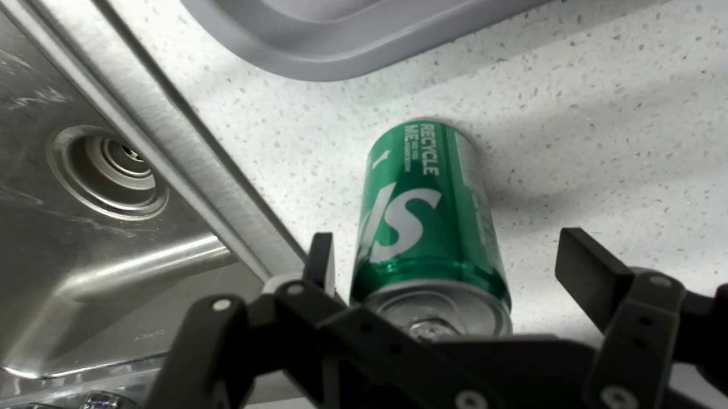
Prompt: What is the true 3D distance from the surface at (240, 83) to the surface at (272, 221)?
Response: 90 mm

Prompt: When you look at this photo, can you tell me which of the two, the surface at (272, 221) or the surface at (49, 59), is positioned farther away from the camera that took it?
Response: The surface at (272, 221)

Prompt: what depth is the surface at (342, 135) at
Response: 213 mm

Prompt: What's the camera's distance to the surface at (708, 218)?
Response: 231 mm

